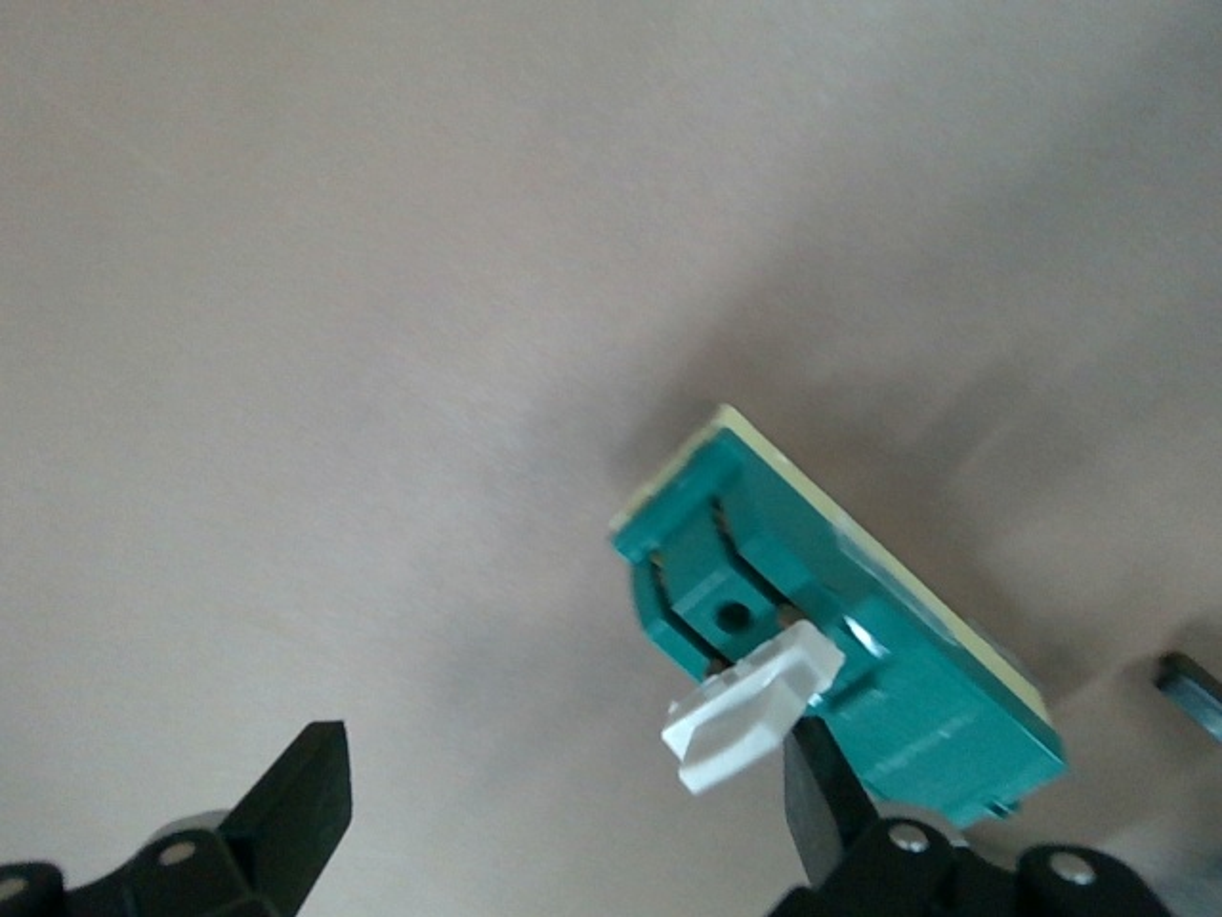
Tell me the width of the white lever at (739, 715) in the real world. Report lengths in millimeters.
roughly 19 mm
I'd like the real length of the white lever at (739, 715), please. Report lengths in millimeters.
roughly 41 mm
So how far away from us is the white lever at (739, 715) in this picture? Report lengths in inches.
roughly 5.9 in
